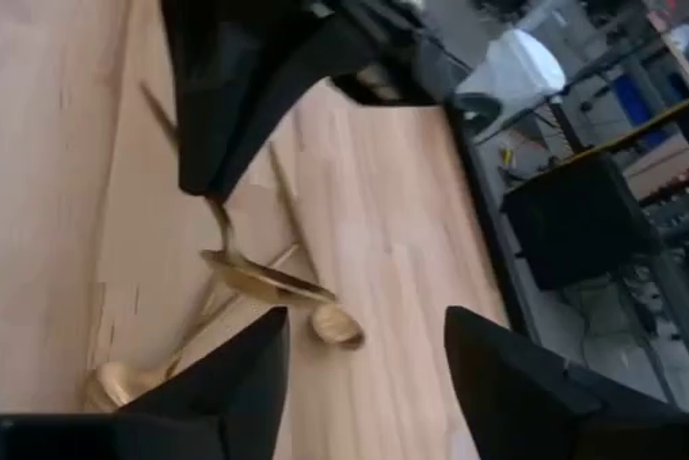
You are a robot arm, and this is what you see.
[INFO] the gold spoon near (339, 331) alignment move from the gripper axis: 1 cm to the left, 10 cm down
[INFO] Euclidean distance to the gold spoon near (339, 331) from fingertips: 19 cm
